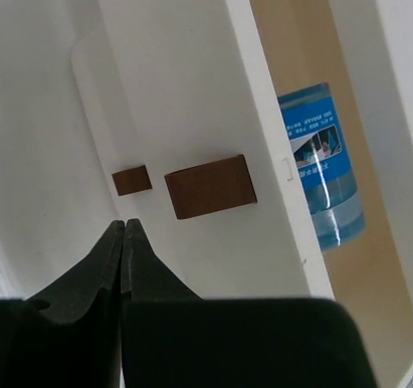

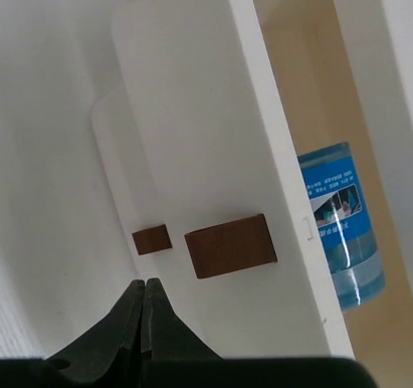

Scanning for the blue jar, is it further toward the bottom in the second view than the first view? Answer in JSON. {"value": "yes"}
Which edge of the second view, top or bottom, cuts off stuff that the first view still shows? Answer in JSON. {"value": "bottom"}
